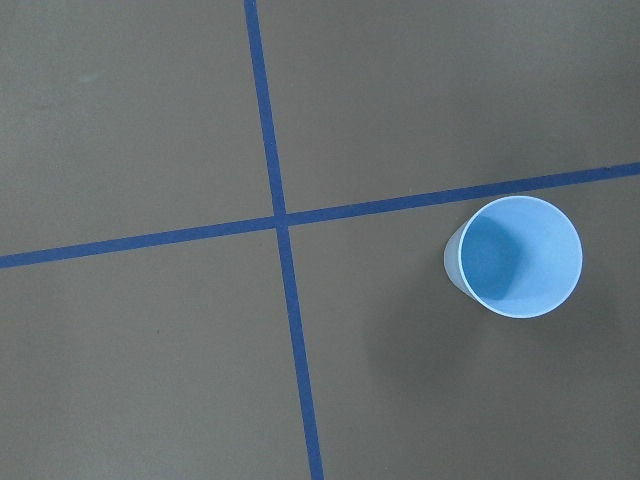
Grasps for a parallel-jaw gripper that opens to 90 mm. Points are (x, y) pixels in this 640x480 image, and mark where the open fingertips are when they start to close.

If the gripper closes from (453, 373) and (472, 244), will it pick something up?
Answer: No

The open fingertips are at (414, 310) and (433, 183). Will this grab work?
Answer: No

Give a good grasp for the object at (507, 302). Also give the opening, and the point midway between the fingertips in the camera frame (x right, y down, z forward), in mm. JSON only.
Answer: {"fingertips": [[502, 191], [506, 321]], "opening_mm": 90, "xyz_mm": [127, 10, 321]}

